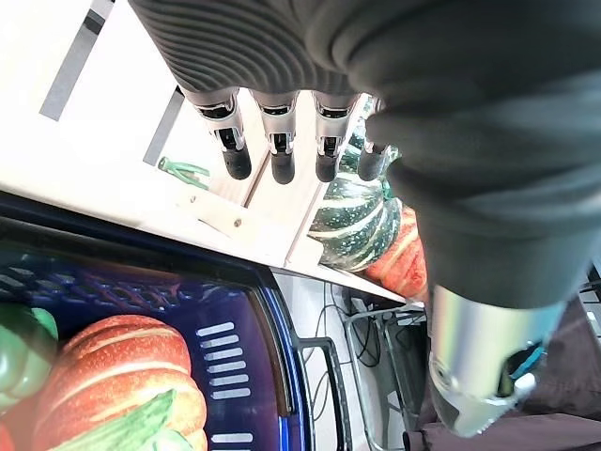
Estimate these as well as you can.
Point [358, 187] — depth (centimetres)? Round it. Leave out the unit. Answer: 28
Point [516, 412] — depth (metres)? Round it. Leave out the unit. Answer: 0.90
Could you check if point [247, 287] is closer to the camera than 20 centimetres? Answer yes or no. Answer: no
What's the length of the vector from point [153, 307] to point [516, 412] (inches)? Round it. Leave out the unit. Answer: 43
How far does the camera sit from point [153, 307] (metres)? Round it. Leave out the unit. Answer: 0.32
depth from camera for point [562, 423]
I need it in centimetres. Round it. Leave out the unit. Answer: 81
